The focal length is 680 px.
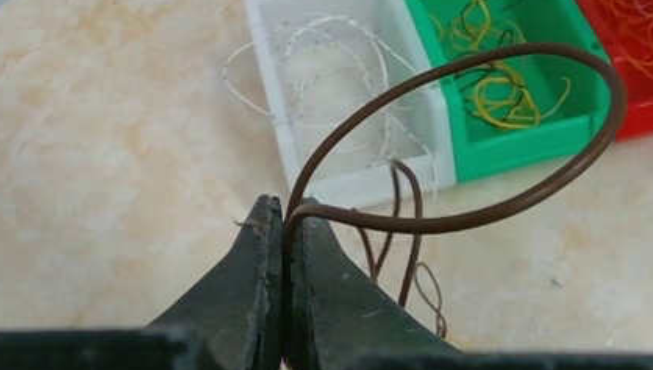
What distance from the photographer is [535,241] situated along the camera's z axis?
51.1 cm

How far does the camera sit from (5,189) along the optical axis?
0.545 meters

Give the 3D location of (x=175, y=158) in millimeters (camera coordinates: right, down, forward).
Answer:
(-125, -22, 551)

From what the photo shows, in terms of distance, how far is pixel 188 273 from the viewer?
510 mm

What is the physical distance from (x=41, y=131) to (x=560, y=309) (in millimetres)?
437

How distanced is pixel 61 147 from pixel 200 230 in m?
0.147

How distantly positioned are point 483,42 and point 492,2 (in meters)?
0.035

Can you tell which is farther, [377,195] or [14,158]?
[14,158]

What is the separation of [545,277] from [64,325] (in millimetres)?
353

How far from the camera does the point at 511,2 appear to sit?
56.1cm

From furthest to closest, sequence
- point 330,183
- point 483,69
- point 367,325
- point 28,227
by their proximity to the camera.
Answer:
1. point 483,69
2. point 28,227
3. point 330,183
4. point 367,325

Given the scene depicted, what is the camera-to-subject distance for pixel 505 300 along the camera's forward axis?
1.622 feet

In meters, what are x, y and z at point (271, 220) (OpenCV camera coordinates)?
(-0.011, 0.007, 0.131)

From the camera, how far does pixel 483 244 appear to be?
512 mm

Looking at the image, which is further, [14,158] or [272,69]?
[14,158]

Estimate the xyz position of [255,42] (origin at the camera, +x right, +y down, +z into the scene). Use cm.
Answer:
(-5.4, -10.7, 50.0)

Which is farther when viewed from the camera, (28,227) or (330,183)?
(28,227)

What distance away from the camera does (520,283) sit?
1.637ft

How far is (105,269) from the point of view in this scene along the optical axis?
0.514 m

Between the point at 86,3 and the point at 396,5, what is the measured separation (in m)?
0.307

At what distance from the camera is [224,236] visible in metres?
0.522

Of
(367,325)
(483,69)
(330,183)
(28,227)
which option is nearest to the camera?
(367,325)

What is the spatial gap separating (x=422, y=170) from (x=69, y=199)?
282mm
